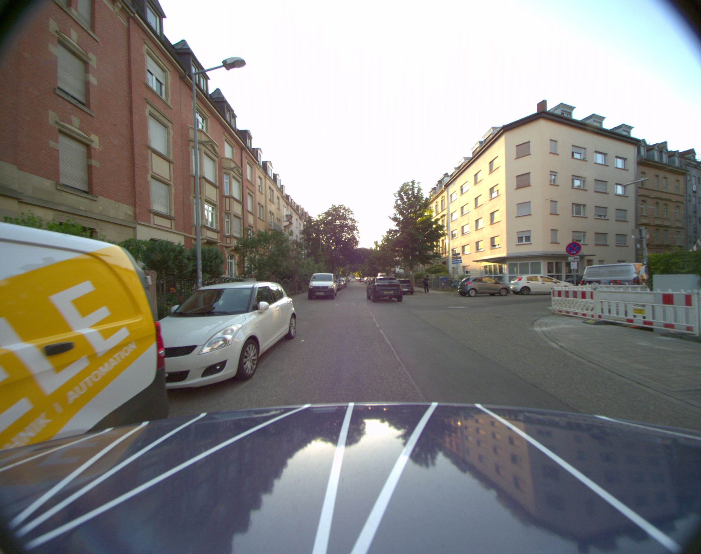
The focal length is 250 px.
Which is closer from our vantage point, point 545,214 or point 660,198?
point 545,214

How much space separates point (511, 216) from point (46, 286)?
30.0 metres

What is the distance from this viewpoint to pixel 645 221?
2894 centimetres

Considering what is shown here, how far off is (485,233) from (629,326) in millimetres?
24853

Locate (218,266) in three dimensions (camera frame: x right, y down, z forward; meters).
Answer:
(-5.05, -0.48, 9.29)

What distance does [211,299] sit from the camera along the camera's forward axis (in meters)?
4.45

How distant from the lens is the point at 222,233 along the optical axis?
2139 cm

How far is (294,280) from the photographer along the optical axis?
2244 centimetres

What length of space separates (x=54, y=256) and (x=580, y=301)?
1321 cm

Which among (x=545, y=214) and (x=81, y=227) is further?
(x=545, y=214)

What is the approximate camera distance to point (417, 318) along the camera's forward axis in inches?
373

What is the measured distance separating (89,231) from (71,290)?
13390 mm

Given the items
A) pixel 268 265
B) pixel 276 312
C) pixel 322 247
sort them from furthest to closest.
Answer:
pixel 322 247 → pixel 268 265 → pixel 276 312

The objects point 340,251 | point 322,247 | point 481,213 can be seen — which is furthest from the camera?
point 322,247

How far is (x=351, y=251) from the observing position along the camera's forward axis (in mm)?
43064

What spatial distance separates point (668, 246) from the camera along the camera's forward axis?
30.8 m

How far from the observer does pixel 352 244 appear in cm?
4101

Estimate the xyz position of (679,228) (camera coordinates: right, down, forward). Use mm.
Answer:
(42410, -6665, 31842)

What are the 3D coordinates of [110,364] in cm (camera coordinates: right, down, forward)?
(-157, 55, 160)

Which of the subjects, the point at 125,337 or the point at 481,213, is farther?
the point at 481,213

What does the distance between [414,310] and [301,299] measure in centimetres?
1022

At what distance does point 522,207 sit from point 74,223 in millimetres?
31722

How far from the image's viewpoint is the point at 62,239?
4.50 m
